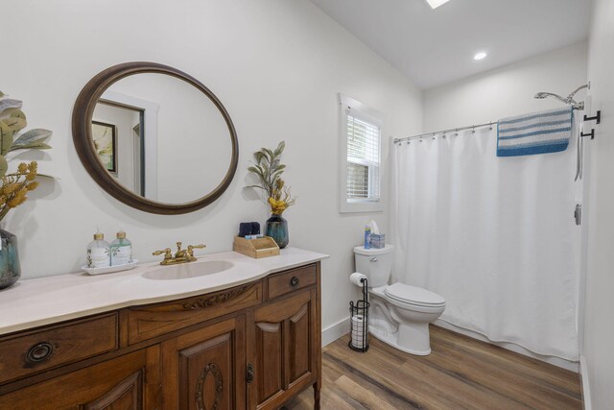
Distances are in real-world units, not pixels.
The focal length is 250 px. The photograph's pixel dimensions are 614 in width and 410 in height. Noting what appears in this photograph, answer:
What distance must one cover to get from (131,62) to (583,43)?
353 cm

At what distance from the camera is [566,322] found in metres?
1.81

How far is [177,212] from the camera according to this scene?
1279mm

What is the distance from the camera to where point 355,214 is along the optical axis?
7.65 feet

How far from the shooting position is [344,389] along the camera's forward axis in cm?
159

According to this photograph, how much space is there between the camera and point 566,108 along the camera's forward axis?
1787 millimetres

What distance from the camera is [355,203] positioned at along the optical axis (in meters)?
2.31

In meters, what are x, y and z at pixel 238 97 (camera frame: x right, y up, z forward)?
(-0.42, 0.65, 1.53)

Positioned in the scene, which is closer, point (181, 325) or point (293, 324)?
point (181, 325)

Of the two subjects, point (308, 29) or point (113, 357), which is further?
point (308, 29)

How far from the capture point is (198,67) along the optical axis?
137 centimetres

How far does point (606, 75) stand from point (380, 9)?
4.84 ft

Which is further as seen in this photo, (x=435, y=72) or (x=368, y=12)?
(x=435, y=72)

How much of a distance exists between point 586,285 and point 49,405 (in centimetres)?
255

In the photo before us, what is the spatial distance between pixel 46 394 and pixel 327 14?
101 inches

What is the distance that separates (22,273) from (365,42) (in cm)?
277

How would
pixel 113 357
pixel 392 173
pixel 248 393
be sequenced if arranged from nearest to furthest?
1. pixel 113 357
2. pixel 248 393
3. pixel 392 173

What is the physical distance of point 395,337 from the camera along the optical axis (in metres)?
2.09

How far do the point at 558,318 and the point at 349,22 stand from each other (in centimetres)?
279

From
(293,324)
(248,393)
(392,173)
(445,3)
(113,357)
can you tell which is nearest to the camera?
(113,357)

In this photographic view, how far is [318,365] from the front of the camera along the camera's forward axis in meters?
1.41

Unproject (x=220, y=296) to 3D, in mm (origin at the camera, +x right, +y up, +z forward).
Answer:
(-328, -345, 948)

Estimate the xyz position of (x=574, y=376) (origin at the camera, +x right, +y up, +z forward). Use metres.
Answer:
(1.83, -1.17, 1.71)
